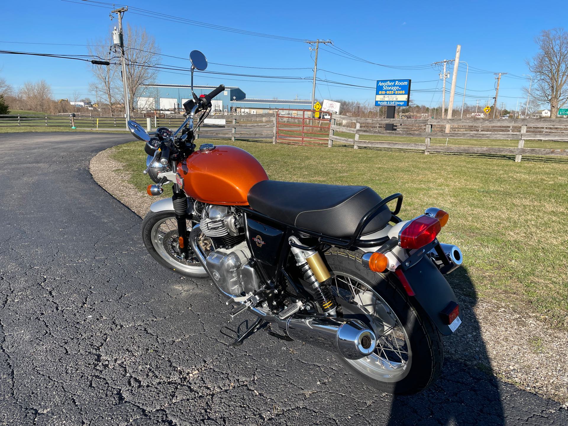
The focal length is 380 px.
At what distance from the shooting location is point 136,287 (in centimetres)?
357

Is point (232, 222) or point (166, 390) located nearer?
point (166, 390)

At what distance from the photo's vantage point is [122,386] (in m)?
2.36

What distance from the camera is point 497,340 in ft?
9.16

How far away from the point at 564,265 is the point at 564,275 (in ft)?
0.95

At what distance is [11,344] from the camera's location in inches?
106

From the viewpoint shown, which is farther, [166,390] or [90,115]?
[90,115]

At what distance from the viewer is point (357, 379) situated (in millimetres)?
2449

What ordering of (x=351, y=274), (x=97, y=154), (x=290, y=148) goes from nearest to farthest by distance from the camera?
(x=351, y=274)
(x=97, y=154)
(x=290, y=148)

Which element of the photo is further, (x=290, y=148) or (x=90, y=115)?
(x=90, y=115)

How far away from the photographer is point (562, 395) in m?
2.25

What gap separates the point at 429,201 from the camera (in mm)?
6691

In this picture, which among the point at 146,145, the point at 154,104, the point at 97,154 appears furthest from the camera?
the point at 154,104

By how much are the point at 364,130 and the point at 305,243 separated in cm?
1487

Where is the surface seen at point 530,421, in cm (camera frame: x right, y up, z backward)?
(134, -113, -206)

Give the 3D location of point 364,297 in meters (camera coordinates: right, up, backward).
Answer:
(0.50, -0.52, -2.37)

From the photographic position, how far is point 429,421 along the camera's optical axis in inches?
82.9

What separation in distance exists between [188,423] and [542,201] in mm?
6945

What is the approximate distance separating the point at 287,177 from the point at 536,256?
229 inches

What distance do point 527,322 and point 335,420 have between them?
74.0 inches

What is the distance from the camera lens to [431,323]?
2004 mm

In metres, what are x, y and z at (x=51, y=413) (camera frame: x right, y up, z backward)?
(-1.30, -1.12, -2.13)

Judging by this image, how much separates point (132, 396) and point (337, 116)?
17361 millimetres
